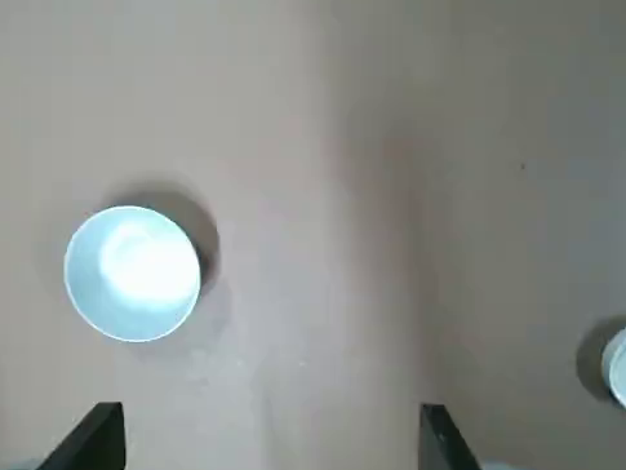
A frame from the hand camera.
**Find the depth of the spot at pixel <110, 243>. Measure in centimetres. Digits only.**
45.8

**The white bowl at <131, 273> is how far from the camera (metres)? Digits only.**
0.465

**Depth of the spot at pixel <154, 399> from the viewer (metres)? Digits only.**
0.486

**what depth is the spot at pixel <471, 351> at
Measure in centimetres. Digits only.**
47.0

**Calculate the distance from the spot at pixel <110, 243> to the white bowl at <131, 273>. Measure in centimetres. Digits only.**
3.3

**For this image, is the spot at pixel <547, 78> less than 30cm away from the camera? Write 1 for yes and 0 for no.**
0

